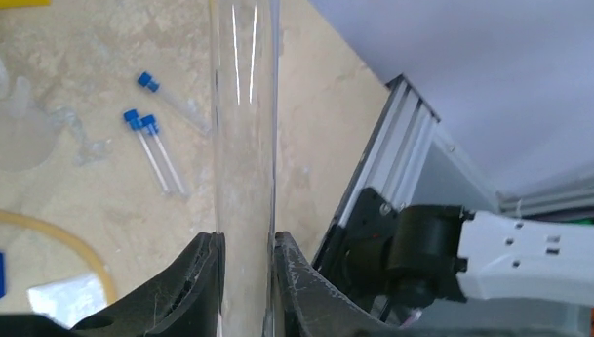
1. Judge whether the spot at 112,264 lies more than 0.7 m away from the camera. Return a boolean.
False
2. How far does the camera sit from the spot at 11,74?
0.322 m.
3. Does the spot at 422,282 appear closer to the camera than the spot at 445,153 in this picture? Return a boolean.
True
